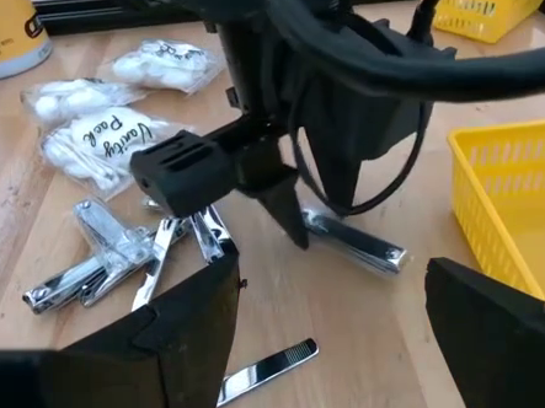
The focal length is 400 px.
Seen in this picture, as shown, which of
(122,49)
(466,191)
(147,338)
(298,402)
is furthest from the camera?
(122,49)

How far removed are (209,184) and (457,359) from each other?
14.0 cm

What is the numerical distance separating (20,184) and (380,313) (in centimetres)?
29.4

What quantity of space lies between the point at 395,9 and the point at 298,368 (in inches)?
18.75

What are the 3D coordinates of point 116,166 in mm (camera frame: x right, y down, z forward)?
(-119, -29, 310)

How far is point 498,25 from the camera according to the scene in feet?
1.339

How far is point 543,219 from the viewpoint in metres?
0.256

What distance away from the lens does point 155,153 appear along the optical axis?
216 mm

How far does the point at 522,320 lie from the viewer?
65 mm

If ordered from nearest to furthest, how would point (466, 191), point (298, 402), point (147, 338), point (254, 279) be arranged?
1. point (147, 338)
2. point (298, 402)
3. point (466, 191)
4. point (254, 279)

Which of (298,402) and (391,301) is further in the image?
(391,301)

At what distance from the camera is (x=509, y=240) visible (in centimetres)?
18.2

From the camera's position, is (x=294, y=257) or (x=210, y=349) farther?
(x=294, y=257)

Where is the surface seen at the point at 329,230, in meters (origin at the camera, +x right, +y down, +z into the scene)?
(0.037, 0.017, 0.257)

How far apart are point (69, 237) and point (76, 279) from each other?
0.051m

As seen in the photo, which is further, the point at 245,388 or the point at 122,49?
the point at 122,49

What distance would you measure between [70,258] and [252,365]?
0.147m

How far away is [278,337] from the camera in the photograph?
221 mm

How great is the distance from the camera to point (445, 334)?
9.0 centimetres

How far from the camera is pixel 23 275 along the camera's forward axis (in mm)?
264

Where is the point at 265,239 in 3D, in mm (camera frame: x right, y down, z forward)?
(-5, 24, 269)

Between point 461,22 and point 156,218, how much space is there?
1.279 feet

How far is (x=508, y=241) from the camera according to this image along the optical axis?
0.596 feet
